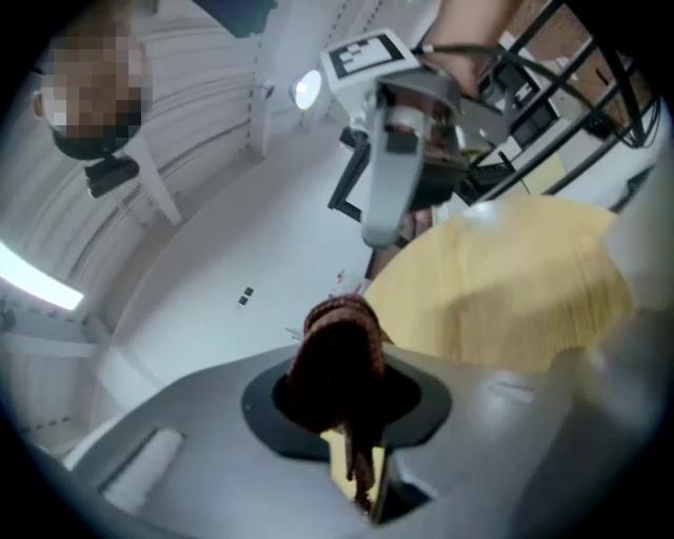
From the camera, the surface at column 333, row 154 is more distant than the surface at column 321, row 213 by seventy centimetres.
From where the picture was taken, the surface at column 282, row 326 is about one hundred fifty-six centimetres away.
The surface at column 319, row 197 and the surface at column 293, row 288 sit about one hundred forty-eight centimetres from each other.
